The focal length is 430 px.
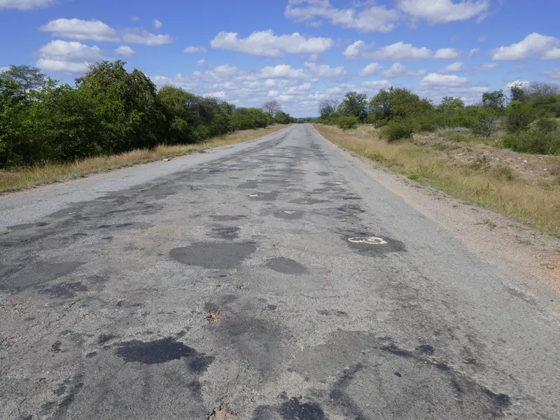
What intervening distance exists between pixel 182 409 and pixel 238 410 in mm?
334

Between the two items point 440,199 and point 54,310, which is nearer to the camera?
point 54,310

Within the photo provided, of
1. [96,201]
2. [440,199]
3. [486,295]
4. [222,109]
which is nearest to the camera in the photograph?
[486,295]

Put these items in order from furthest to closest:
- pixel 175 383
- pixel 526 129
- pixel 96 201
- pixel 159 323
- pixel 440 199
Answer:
pixel 526 129 > pixel 440 199 > pixel 96 201 > pixel 159 323 > pixel 175 383

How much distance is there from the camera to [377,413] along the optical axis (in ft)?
8.54

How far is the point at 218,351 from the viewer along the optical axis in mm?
3217

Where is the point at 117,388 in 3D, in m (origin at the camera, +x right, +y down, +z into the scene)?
(-1.03, 1.13, 2.74)

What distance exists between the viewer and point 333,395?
2.75 meters

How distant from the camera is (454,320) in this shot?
12.8ft

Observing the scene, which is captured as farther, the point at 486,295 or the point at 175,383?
the point at 486,295

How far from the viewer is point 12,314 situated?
3.67 meters

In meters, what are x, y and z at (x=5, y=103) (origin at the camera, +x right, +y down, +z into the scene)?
(-9.51, -3.71, 14.99)

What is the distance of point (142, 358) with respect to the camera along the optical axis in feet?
10.1

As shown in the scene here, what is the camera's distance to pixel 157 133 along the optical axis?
35750 mm

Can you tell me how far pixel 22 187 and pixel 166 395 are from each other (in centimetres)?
1004

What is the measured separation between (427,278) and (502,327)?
3.92 feet

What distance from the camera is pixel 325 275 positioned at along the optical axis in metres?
4.90

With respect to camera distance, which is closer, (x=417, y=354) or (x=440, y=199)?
(x=417, y=354)

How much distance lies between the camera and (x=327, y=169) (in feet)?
54.0

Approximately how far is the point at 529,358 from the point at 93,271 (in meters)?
4.22

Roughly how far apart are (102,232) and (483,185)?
1170 centimetres

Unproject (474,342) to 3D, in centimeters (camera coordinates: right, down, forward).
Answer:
(157, 107, 350)

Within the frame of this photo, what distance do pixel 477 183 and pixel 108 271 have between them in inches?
487
